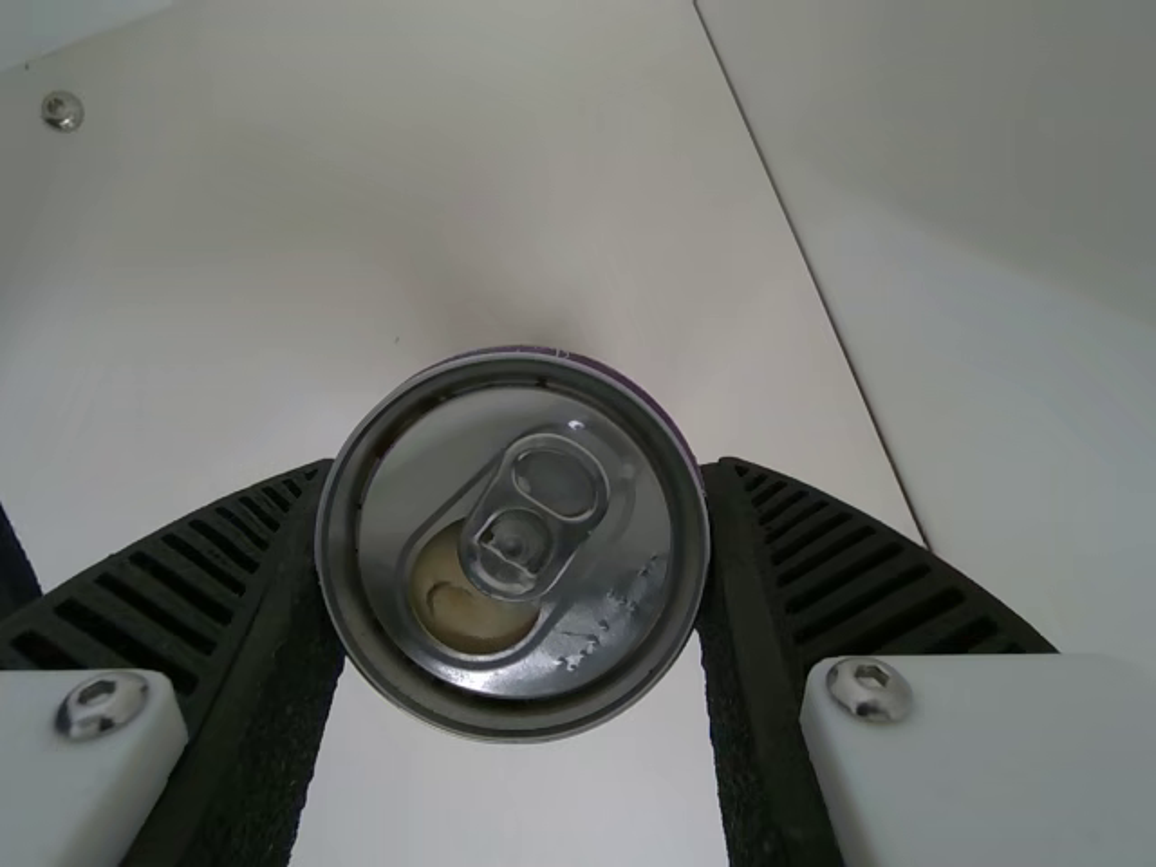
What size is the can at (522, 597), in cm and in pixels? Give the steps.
True span: about 5.3 cm
Endpoints: (474, 352), (551, 738)
Apparent span = sqrt((551 - 474)^2 + (738 - 352)^2) = 394 px
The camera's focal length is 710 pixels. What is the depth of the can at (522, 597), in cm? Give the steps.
Distance = focal length * true span / apparent span = 710 * 5.3 / 394 = 9.6 cm
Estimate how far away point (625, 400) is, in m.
0.10
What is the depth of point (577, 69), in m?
0.25
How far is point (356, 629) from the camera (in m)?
0.10
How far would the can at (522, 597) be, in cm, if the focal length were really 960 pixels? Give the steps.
Distance = focal length * true span / apparent span = 960 * 5.3 / 394 = 12.9 cm
